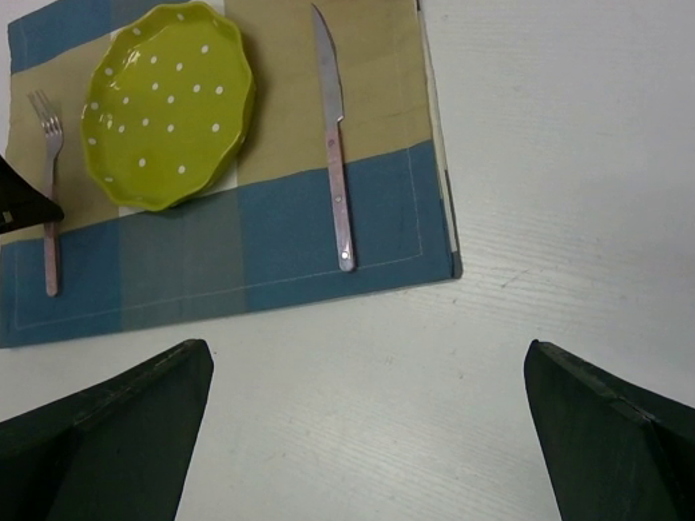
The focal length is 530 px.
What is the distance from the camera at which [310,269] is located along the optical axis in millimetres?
415

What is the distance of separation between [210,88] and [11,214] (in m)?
0.205

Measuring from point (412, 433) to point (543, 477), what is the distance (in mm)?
90

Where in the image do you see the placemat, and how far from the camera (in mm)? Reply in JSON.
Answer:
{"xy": [275, 223], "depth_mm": 434}

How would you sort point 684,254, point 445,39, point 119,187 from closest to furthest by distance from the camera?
1. point 684,254
2. point 445,39
3. point 119,187

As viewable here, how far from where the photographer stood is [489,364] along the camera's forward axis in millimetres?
350

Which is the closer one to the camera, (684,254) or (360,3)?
(684,254)

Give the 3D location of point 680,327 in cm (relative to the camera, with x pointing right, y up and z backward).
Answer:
(20.2, -4.1, -30.9)

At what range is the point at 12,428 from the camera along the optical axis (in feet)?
0.277

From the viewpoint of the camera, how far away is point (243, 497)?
41.0 cm

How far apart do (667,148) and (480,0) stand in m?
0.174

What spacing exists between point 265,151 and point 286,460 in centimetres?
25.0

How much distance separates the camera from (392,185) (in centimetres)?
39.6

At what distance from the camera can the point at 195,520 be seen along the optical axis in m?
0.425

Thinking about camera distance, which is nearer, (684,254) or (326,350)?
(684,254)

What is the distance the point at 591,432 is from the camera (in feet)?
0.329

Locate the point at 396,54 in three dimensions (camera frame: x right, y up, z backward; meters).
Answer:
(0.038, 0.160, -0.410)

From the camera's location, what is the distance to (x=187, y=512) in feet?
1.406
